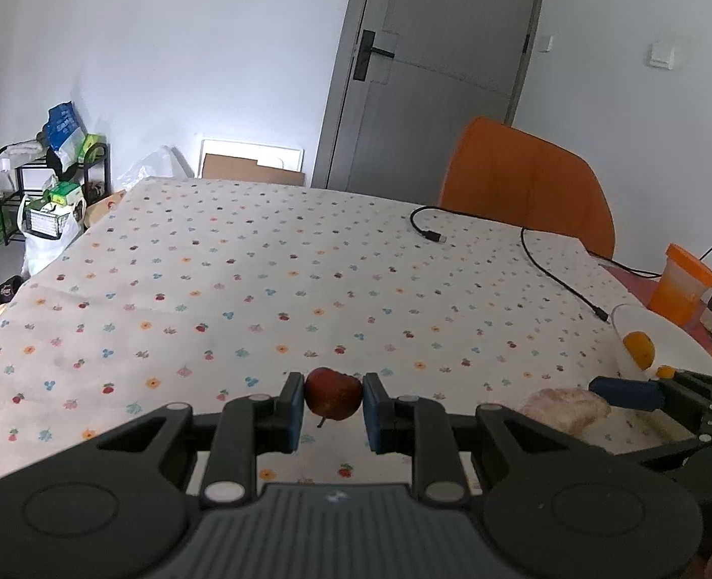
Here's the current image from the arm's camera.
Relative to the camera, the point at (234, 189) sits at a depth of 43.9 centimetres.
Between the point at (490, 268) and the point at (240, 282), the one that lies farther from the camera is the point at (490, 268).
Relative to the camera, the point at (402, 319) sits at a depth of 28.1 centimetres.
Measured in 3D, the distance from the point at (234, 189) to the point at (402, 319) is 28.3 centimetres.
